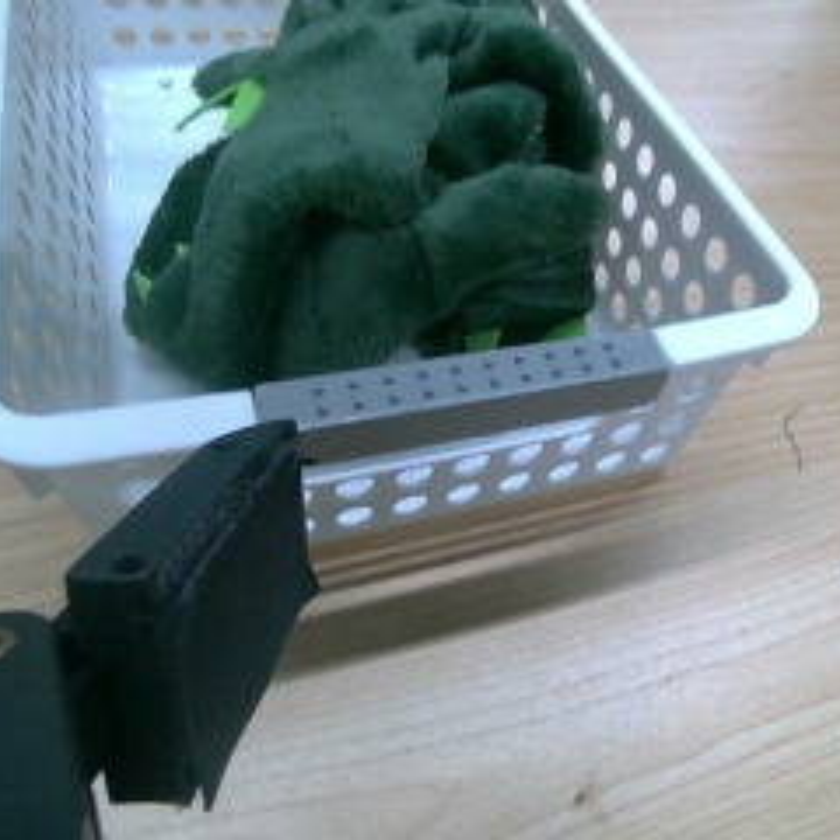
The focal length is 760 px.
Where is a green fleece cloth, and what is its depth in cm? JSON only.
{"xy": [376, 225], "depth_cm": 16.9}
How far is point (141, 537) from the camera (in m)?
0.07
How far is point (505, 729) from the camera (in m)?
0.18
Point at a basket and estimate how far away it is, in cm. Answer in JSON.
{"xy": [439, 435], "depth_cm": 14.6}
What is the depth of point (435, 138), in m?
0.18
